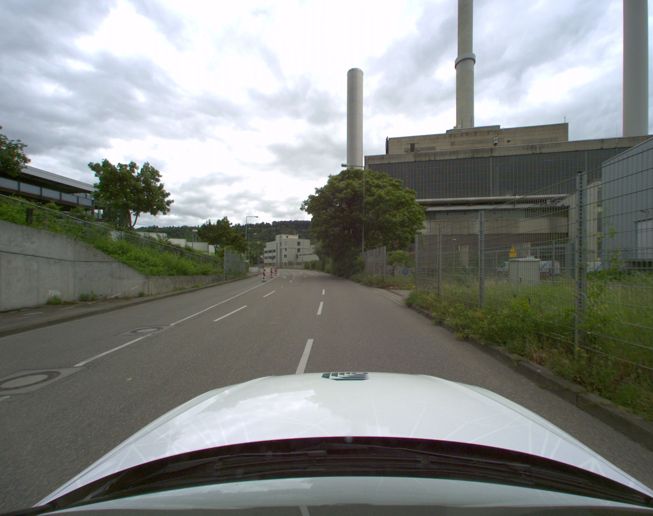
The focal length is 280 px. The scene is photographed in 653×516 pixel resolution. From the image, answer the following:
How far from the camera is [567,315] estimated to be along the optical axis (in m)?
3.74

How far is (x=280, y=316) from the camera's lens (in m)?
8.88

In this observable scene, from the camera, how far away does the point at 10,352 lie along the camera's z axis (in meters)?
5.94

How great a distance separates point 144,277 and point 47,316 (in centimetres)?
524

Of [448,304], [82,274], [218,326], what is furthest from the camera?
[82,274]

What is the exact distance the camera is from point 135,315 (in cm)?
1007

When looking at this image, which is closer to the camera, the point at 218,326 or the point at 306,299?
the point at 218,326

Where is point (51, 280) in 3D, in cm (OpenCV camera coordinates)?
(-1040, 85, 1133)

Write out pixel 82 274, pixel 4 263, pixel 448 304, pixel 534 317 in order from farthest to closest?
pixel 82 274 > pixel 4 263 > pixel 448 304 > pixel 534 317

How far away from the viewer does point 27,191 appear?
4117cm

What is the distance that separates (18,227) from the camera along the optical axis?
10.1 meters

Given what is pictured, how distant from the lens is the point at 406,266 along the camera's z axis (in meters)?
17.5

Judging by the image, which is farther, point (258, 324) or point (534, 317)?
point (258, 324)

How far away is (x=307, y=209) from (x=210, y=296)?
1705 centimetres

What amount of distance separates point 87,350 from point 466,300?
328 inches

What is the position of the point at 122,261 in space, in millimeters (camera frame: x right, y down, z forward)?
(-9607, 186, 13994)

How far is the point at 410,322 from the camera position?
24.1ft

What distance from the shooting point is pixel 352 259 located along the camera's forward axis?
28.4 m

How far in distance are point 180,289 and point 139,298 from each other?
12.8 feet

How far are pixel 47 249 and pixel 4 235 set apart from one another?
1.56m

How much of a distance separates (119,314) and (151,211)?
13.8 m

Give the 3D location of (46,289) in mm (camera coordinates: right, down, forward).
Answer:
(-10417, 1184, 11168)
